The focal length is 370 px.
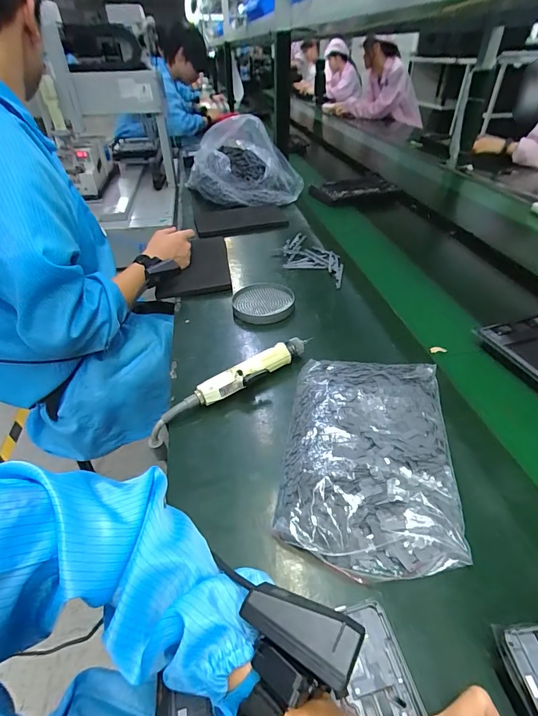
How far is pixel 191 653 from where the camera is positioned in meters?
0.22

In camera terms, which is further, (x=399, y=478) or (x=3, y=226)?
(x=3, y=226)

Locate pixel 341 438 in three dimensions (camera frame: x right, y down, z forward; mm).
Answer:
(83, 93, 427)

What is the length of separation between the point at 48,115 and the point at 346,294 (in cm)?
109.0

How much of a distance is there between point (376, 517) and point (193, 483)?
0.20 meters

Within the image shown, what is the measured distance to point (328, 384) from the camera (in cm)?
49.9

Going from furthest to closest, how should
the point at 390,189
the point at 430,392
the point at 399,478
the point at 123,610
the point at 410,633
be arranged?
the point at 390,189
the point at 430,392
the point at 399,478
the point at 410,633
the point at 123,610

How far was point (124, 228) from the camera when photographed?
1165 mm

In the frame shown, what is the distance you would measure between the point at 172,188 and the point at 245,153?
13.83 inches

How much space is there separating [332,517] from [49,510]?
24.4cm

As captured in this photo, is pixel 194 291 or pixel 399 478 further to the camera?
pixel 194 291

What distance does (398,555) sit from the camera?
0.35 metres

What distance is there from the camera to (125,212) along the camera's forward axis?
4.001 feet

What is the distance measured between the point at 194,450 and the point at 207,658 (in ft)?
0.83

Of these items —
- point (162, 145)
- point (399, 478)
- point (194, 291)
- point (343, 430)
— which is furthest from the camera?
point (162, 145)

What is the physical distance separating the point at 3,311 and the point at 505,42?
1.75 meters

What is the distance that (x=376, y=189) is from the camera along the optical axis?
46.93 inches

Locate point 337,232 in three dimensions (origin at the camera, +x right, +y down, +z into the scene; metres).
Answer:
(0.213, -0.392, 1.160)

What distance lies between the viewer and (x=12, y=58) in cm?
61.6

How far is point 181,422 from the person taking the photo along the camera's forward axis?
19.97 inches

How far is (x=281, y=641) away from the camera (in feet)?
0.70

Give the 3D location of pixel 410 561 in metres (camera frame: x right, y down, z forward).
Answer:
(0.133, 0.191, 0.349)

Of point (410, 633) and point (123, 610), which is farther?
point (410, 633)
